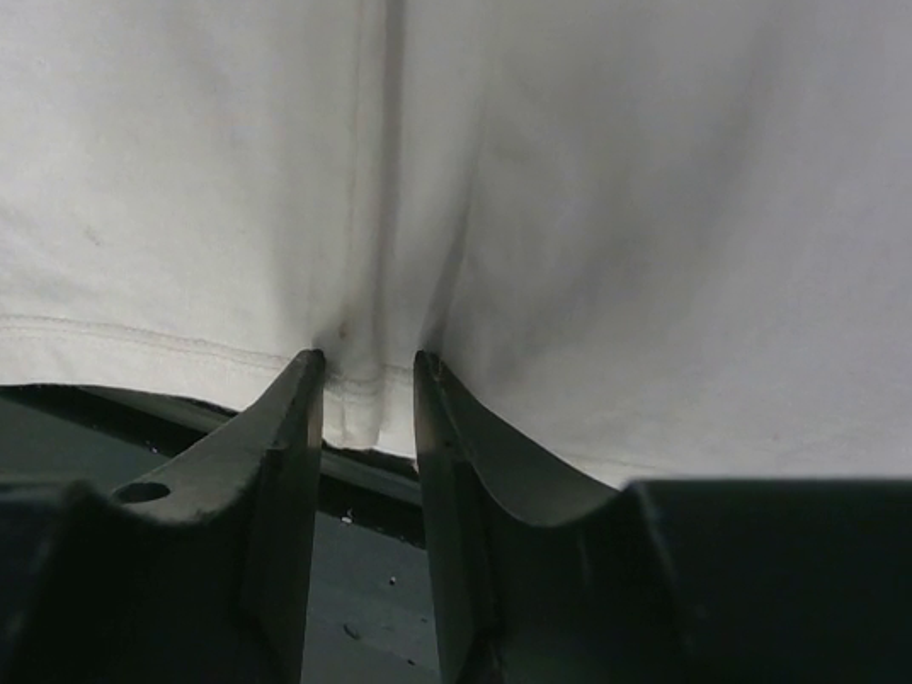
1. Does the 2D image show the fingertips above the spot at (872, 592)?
Yes.
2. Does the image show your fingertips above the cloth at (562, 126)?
No.
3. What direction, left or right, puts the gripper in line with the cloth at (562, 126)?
Right.
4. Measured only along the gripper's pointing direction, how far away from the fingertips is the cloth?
About 1.0 cm.
